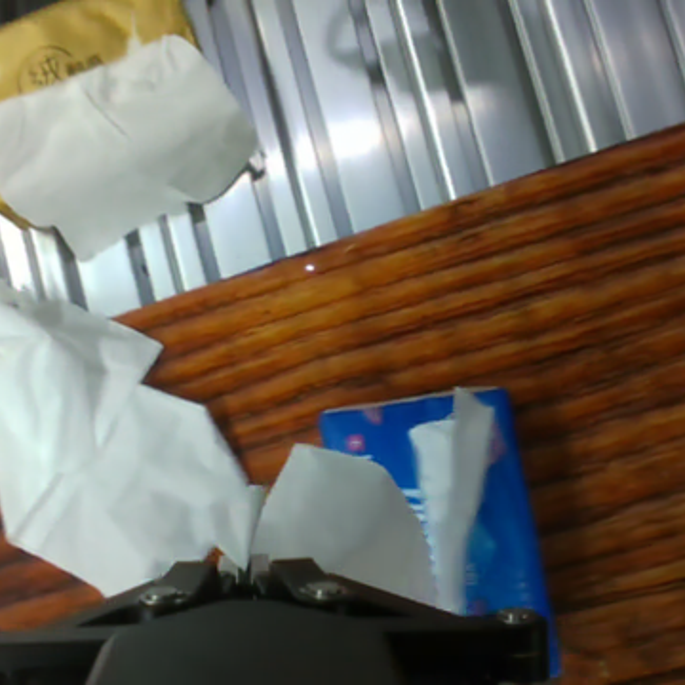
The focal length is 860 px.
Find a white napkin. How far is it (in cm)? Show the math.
Position in the image: (124, 143)
Edge pixels: (5, 198), (228, 91)
Size in the image = sqrt((228 - 5)^2 + (198 - 91)^2) = 247 px
Real size ≈ 12.7 cm
Distance from the camera = focal length * real size / size in the image = 860 * 12.7 / 247 = 44.2 cm
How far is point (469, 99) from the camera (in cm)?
48.2
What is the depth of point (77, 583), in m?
0.478
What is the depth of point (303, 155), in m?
0.488
